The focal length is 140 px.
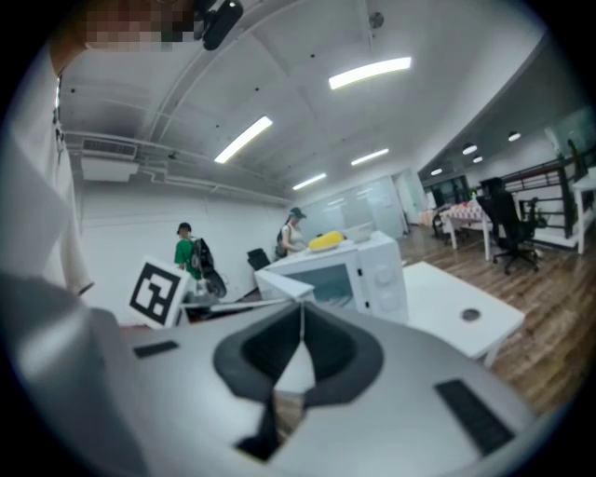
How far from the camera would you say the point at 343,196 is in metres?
5.272

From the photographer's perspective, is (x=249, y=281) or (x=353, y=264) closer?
(x=353, y=264)

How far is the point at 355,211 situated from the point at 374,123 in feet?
10.136

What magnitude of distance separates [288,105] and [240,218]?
3.127m

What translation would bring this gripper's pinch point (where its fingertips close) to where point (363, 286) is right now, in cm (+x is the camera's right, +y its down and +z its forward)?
(18.0, 9.1, 25.5)

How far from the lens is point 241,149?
3.196 metres

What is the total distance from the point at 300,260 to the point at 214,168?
12.958 feet

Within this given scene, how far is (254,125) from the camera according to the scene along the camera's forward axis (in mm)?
1661

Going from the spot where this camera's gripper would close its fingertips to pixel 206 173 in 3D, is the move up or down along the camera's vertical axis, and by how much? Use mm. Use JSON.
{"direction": "up", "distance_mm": 1553}

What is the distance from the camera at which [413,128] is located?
110.06 inches

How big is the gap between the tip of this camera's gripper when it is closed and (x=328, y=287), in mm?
588

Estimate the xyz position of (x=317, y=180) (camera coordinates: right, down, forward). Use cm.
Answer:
(64.5, -227.5, 559.6)

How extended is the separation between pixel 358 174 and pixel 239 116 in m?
4.435

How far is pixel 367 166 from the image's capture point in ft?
15.718

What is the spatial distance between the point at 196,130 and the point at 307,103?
236.3 centimetres

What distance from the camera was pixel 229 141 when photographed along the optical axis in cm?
270.3

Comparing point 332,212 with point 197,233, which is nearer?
point 197,233

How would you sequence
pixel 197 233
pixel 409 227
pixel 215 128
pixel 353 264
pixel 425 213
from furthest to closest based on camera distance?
1. pixel 409 227
2. pixel 425 213
3. pixel 197 233
4. pixel 215 128
5. pixel 353 264

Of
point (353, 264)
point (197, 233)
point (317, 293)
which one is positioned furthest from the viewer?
point (197, 233)

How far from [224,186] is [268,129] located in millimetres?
1715

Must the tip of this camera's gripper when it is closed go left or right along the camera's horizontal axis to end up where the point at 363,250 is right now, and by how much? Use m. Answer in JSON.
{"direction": "right", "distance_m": 0.160}

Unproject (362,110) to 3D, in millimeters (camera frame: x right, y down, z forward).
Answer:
(1564, -3190, 2722)

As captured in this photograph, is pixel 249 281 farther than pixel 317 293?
Yes

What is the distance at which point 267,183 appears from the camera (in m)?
4.970

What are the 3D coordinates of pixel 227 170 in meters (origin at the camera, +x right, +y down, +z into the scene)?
(-2.099, -1.822, 3.528)

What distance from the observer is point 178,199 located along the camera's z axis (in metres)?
2.465

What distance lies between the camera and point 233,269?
10.686 ft
